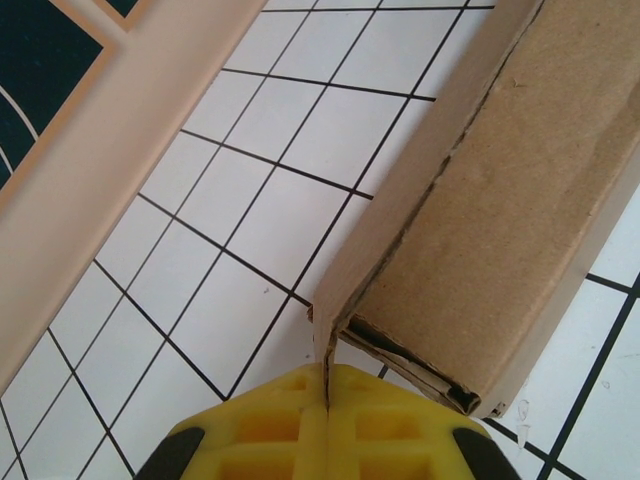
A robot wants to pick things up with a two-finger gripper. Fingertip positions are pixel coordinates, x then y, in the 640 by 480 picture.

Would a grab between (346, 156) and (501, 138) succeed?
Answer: No

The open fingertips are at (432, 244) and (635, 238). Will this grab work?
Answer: No

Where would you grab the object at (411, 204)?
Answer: [[332, 230], [501, 226]]

